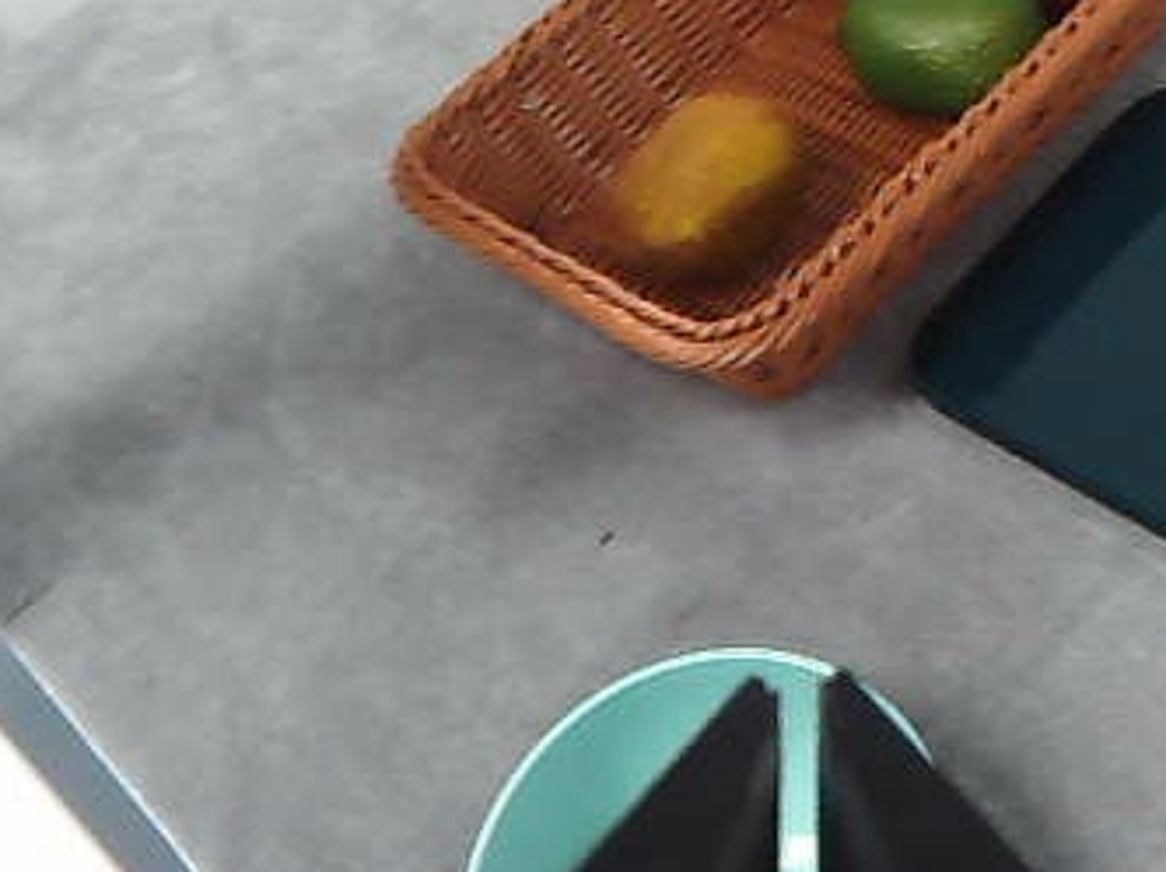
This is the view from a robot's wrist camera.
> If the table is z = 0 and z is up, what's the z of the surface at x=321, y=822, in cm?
roughly 0.0 cm
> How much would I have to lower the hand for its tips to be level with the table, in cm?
roughly 28.8 cm
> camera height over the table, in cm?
roughly 39.8 cm
